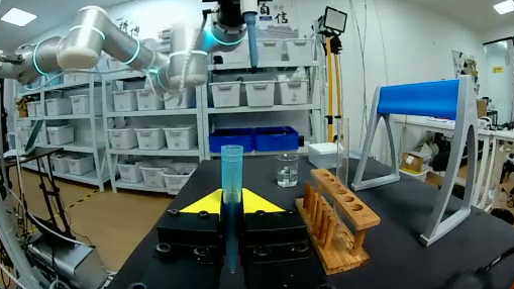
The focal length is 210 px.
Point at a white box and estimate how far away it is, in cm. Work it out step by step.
Location: (260, 90)
Edges: (246, 93), (273, 93)
Size in pixels = 273 - 246 = 27 px
True size ≈ 24.0 cm
Depth = focal length × true size / size in pixels = 210 × 24.0 / 27 = 186.7 cm
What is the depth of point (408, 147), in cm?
235.7
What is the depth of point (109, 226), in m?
1.428
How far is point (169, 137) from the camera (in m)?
2.128
